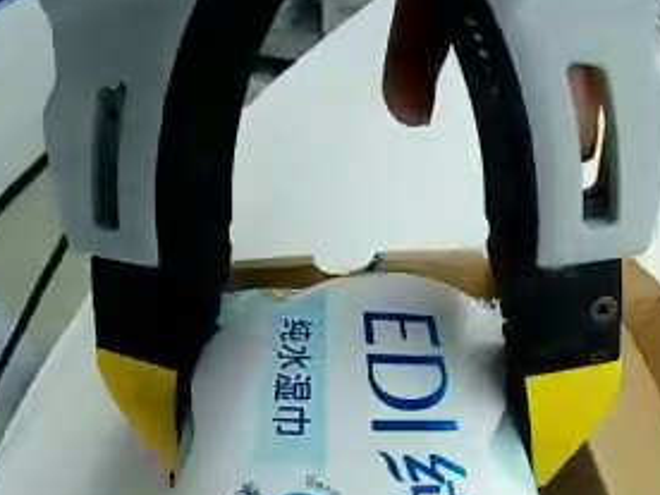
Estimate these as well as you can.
**Question:** Estimate the true distance between the point at (144, 426) and the point at (651, 402). Reply in plain English.
**Answer:** The straight-line distance between the point at (144, 426) and the point at (651, 402) is 28.1cm.

**Question:** Tell me the distance between the camera and the point at (202, 383). Reply in plain English.
**Answer:** The distance from the camera to the point at (202, 383) is 9.9cm.

**Question:** Report the depth value at the point at (651, 402). Reply in plain English.
**Answer:** The depth of the point at (651, 402) is 24.9cm.

**Question:** How far is the point at (622, 474) from where the picture was taken? Reply in plain English.
**Answer:** The camera sees the point at (622, 474) at a depth of 16.6cm.

**Question:** If I drew a straight line from the point at (202, 383) to the point at (115, 199), how long would it be? Reply in plain English.
**Answer:** A string stretched from the point at (202, 383) to the point at (115, 199) would measure 4.1cm.

